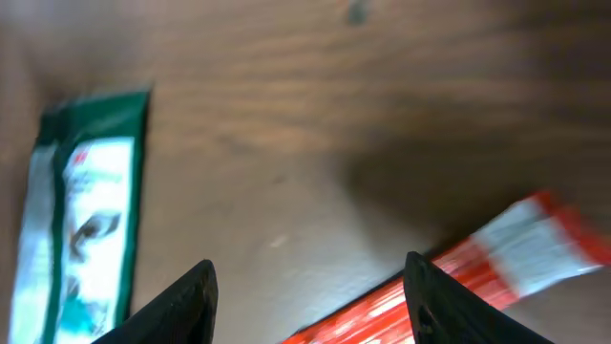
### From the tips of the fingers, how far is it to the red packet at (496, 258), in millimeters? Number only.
92

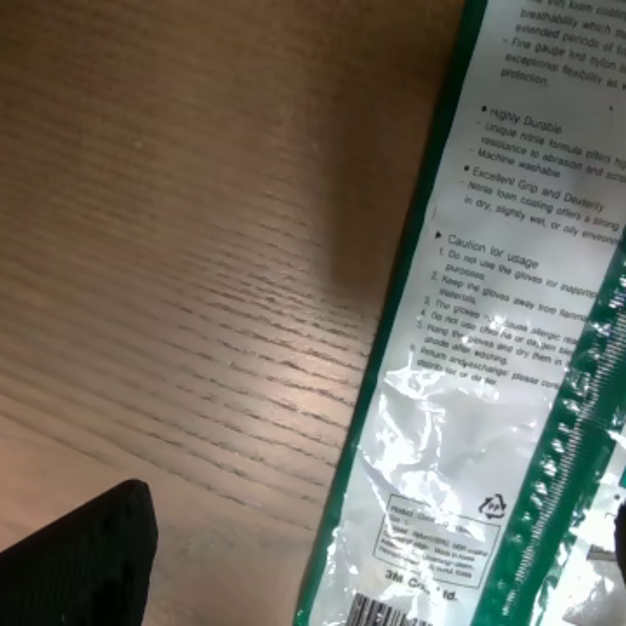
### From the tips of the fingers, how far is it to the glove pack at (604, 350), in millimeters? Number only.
86

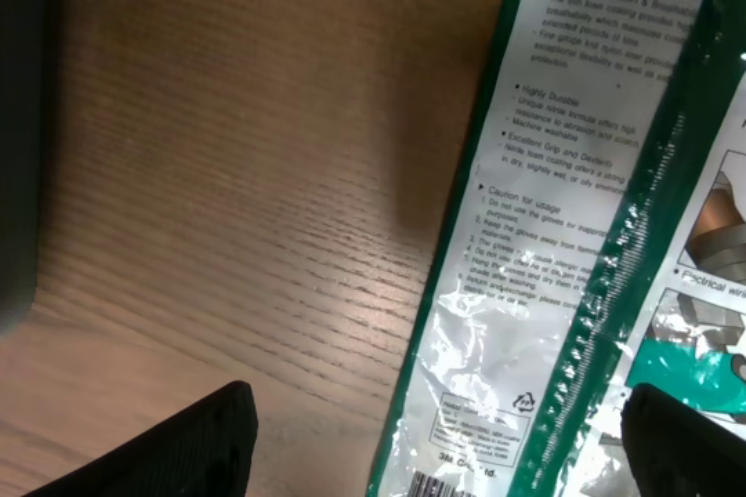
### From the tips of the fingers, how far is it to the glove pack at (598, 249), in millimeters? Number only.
84

